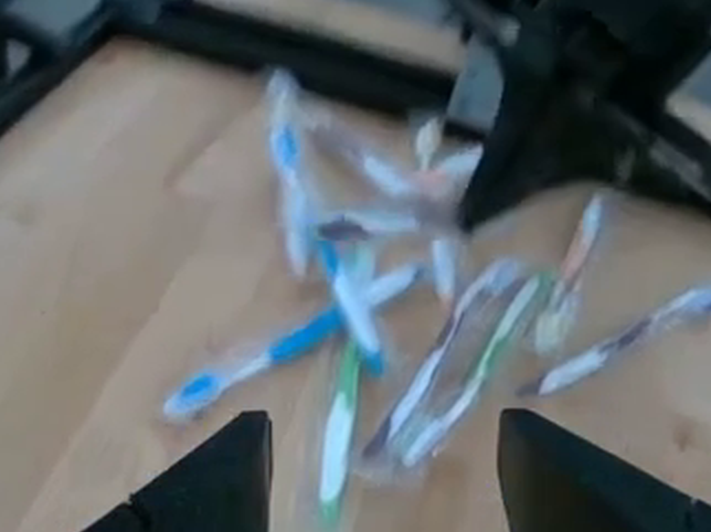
The approach-axis offset between the TCP and the toothbrush at (x=698, y=301) is 337mm.
The arm's lateral step to align the jaws with the toothbrush at (x=698, y=301) is 236mm to the right.
